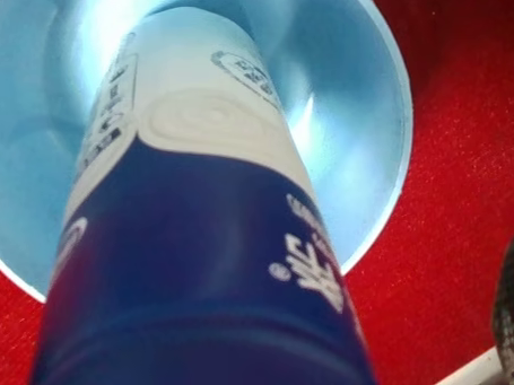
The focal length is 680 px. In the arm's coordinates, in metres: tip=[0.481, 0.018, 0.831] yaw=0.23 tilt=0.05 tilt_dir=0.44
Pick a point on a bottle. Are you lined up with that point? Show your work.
Bottle: pixel (198, 278)
Spot straight below the gripper: (190, 86)
Offset right in the image ≈ -0.005 m
Offset up in the image ≈ 0.022 m (measured in the arm's xy plane; from this camera angle, the point appears below the landing spot)
Image right, in the arm's axes = (cos(yaw), sin(yaw)) = (cos(0.23), sin(0.23)) = (0.974, 0.228)
Image up, in the arm's axes = (-sin(yaw), cos(yaw)) = (-0.228, 0.974)
Move = offset right * image right + offset up * image up = -0.005 * (0.974, 0.228) + 0.022 * (-0.228, 0.974) = (-0.010, 0.020) m
Target = tip + move = (0.481, 0.018) + (-0.010, 0.020) = (0.471, 0.038) m
Length of the move = sqrt((-0.010)^2 + 0.020^2) = 0.022 m
Lined up (within 0.02 m)? 0.022 >= 0.02, so no
